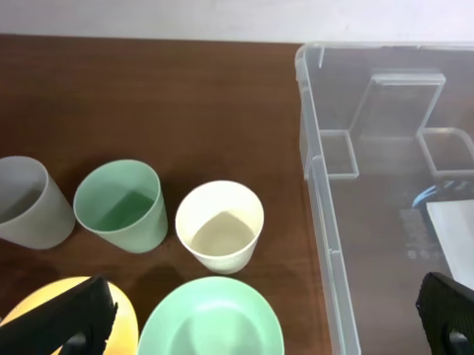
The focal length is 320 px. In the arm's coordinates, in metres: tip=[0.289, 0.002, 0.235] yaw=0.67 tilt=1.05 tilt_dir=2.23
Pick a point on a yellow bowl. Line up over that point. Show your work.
Yellow bowl: pixel (124, 323)
Going straight down, the gripper lands: below the picture
Gap right in the picture ≈ -0.125 m
Gap up in the picture ≈ 0.026 m
Picture right, in the arm's axes = (cos(yaw), sin(yaw)) = (cos(0.67), sin(0.67)) = (0.784, 0.621)
Picture up, in the arm's axes = (-sin(yaw), cos(yaw)) = (-0.621, 0.784)
Move = gap right × picture right + gap up × picture up = -0.125 × (0.784, 0.621) + 0.026 × (-0.621, 0.784) = (-0.114, -0.057) m
New position = tip + move = (0.289, 0.002) + (-0.114, -0.057) = (0.175, -0.055) m
Distance to move = √((-0.114)² + (-0.057)²) = 0.127 m
Lined up to begin with (within 0.02 m)? 0.127 ≥ 0.02, so no
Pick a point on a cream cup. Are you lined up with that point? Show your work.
Cream cup: pixel (219, 226)
Going straight down, the gripper lands: below the picture
Gap right in the picture ≈ -0.047 m
Gap up in the picture ≈ 0.129 m
Picture right, in the arm's axes = (cos(yaw), sin(yaw)) = (cos(0.67), sin(0.67)) = (0.784, 0.621)
Picture up, in the arm's axes = (-sin(yaw), cos(yaw)) = (-0.621, 0.784)
Move = gap right × picture right + gap up × picture up = -0.047 × (0.784, 0.621) + 0.129 × (-0.621, 0.784) = (-0.117, 0.072) m
New position = tip + move = (0.289, 0.002) + (-0.117, 0.072) = (0.172, 0.074) m
Distance to move = √((-0.117)² + 0.072²) = 0.137 m
Lined up (within 0.02 m)? 0.137 ≥ 0.02, so no
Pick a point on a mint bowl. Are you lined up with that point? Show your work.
Mint bowl: pixel (211, 316)
Going straight down, the gripper lands: below the picture
Gap right in the picture ≈ -0.047 m
Gap up in the picture ≈ 0.037 m
Picture right, in the arm's axes = (cos(yaw), sin(yaw)) = (cos(0.67), sin(0.67)) = (0.784, 0.621)
Picture up, in the arm's axes = (-sin(yaw), cos(yaw)) = (-0.621, 0.784)
Move = gap right × picture right + gap up × picture up = -0.047 × (0.784, 0.621) + 0.037 × (-0.621, 0.784) = (-0.060, 0.000) m
New position = tip + move = (0.289, 0.002) + (-0.060, 0.000) = (0.229, 0.002) m
Distance to move = √((-0.060)² + 0.000²) = 0.060 m
Lined up (within 0.02 m)? 0.060 ≥ 0.02, so no
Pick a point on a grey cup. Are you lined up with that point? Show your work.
Grey cup: pixel (12, 201)
Going straight down, the gripper lands: below the picture
Gap right in the picture ≈ -0.265 m
Gap up in the picture ≈ 0.139 m
Picture right, in the arm's axes = (cos(yaw), sin(yaw)) = (cos(0.67), sin(0.67)) = (0.784, 0.621)
Picture up, in the arm's axes = (-sin(yaw), cos(yaw)) = (-0.621, 0.784)
Move = gap right × picture right + gap up × picture up = -0.265 × (0.784, 0.621) + 0.139 × (-0.621, 0.784) = (-0.294, -0.056) m
New position = tip + move = (0.289, 0.002) + (-0.294, -0.056) = (-0.005, -0.054) m
Distance to move = √((-0.294)² + (-0.056)²) = 0.299 m
Lined up (within 0.02 m)? 0.299 ≥ 0.02, so no
